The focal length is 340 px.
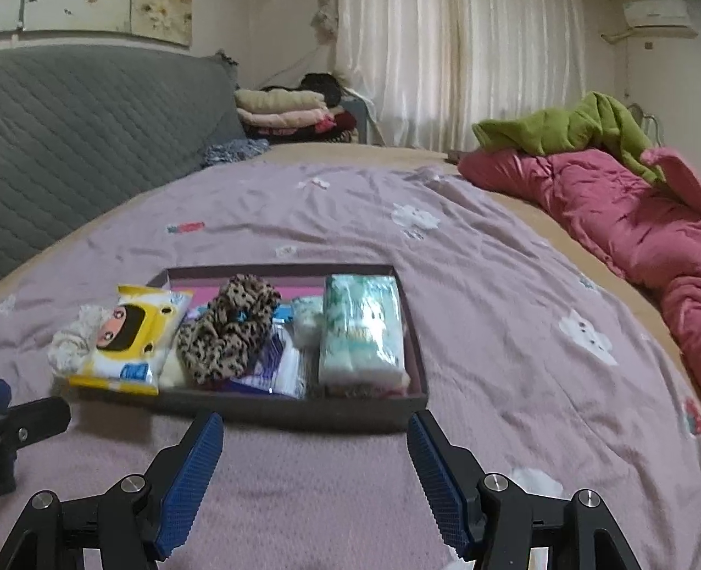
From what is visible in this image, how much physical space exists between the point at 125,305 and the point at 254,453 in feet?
0.530

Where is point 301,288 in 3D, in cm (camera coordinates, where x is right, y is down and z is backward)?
(-6.0, 0.4, -41.3)

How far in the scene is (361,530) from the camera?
0.162m

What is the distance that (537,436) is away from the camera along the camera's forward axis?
22.2 centimetres

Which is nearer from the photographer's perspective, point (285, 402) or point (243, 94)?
point (285, 402)

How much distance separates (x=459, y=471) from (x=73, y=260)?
654mm

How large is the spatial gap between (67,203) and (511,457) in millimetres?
965

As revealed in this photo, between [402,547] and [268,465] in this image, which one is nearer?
[402,547]

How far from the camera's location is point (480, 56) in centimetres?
218.1

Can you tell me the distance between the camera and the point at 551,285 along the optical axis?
0.443 m

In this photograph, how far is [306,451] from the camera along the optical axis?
0.208 metres

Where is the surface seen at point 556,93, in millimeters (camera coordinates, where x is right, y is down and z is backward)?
(1844, -1742, -2245)

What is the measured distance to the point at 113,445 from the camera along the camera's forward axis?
0.628 ft

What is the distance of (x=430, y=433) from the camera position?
9.6 centimetres

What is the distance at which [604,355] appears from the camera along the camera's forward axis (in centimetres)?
30.3

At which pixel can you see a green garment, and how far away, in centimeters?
(571, 126), 80.0 centimeters

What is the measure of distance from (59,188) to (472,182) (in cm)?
119.3

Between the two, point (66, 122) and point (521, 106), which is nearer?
point (66, 122)
